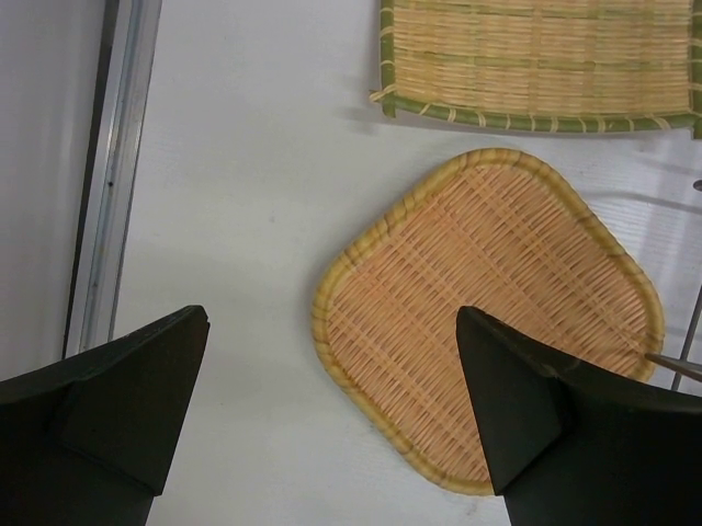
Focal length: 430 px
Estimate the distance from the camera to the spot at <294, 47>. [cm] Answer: Roughly 29.3 centimetres.
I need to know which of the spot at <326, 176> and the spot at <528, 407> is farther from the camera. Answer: The spot at <326, 176>, I'd say.
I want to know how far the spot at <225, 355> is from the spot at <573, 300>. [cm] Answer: Estimated: 24.5 centimetres.
